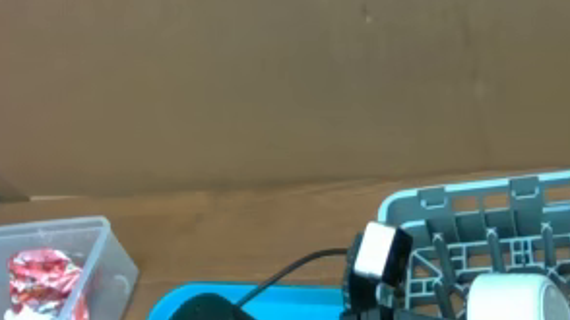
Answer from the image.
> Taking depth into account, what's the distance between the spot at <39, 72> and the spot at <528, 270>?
~26.6 in
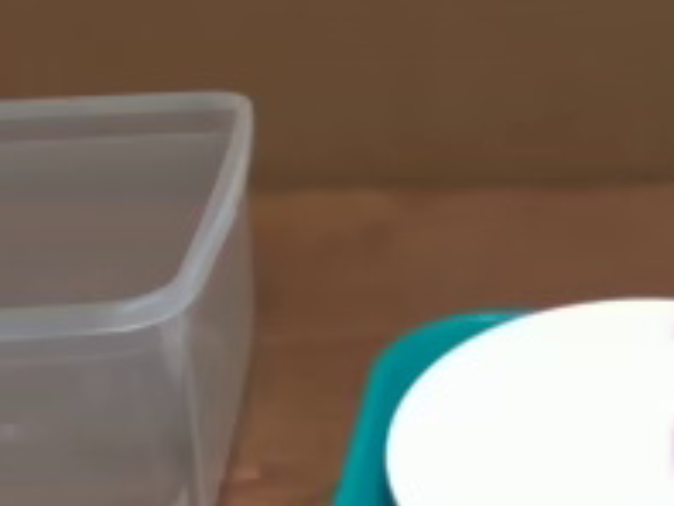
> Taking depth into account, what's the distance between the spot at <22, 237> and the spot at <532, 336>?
~8.7 in
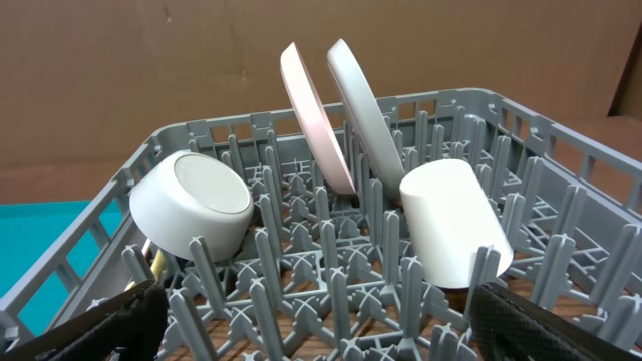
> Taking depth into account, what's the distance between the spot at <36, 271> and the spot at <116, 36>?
~18.1 in
